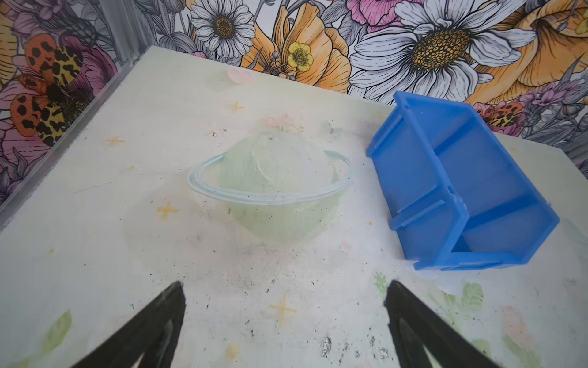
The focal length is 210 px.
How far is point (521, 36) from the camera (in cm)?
40.1
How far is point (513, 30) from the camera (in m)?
0.39
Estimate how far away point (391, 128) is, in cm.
33.2
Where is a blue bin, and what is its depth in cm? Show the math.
Location: (474, 219)
Opposite edges: (394, 230), (501, 145)
Span in pixels = sqrt((501 - 394)**2 + (230 - 145)**2) = 137 px
Actual span ~ 19.9 cm
Depth = focal length * actual span / span in pixels = 210 * 19.9 / 137 = 30.5 cm
